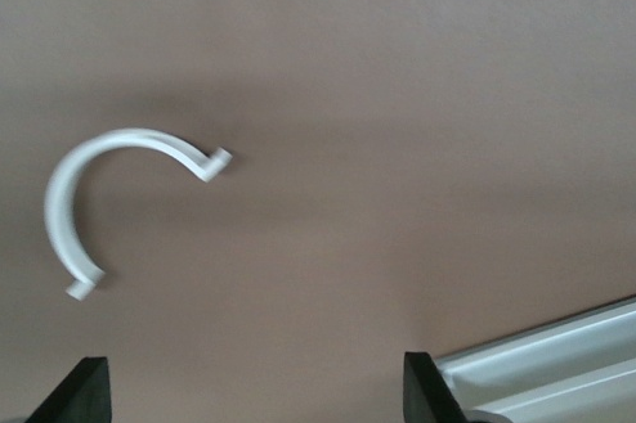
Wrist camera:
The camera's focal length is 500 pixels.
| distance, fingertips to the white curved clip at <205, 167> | 269 mm |
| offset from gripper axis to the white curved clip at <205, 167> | left by 62 mm / up by 47 mm |
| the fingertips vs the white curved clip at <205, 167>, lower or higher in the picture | lower |
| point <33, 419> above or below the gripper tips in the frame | below |
